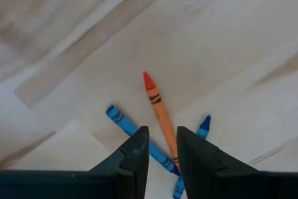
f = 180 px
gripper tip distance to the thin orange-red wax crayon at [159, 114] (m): 0.04
